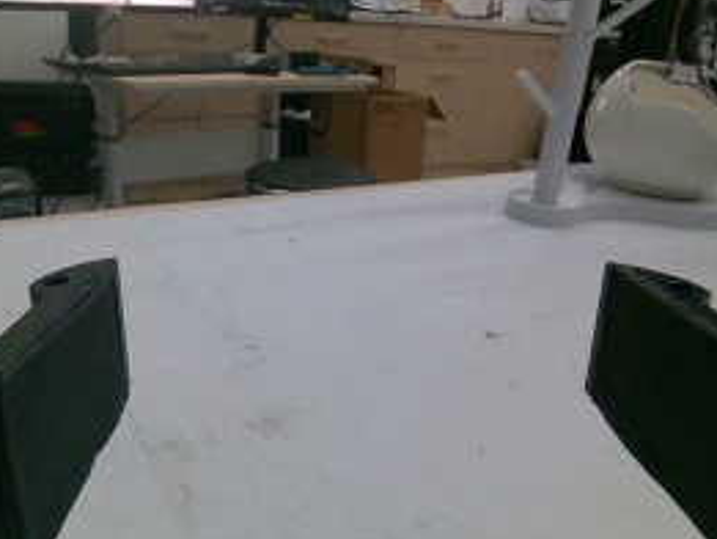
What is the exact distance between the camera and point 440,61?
2.68m

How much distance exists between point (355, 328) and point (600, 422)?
114 millimetres

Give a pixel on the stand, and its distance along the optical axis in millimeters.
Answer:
(578,70), 454 millimeters

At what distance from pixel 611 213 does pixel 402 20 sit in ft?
7.22

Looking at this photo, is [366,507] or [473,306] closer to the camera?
[366,507]

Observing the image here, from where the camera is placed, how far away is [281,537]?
16.2cm

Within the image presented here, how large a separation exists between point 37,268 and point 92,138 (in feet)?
5.62

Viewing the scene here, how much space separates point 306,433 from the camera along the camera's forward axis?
0.21 m

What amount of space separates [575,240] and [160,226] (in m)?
0.32

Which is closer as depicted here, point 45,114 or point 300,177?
point 300,177

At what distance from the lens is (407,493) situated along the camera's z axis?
186mm

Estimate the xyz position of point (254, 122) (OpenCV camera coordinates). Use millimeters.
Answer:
(-370, -516, 2056)

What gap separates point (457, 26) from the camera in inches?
104.41

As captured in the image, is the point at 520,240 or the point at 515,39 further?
the point at 515,39

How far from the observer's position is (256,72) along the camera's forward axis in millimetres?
1780

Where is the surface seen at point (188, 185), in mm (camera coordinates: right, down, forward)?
(-592, -290, 2008)

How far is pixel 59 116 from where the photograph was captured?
178.4cm

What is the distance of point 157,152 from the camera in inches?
75.48
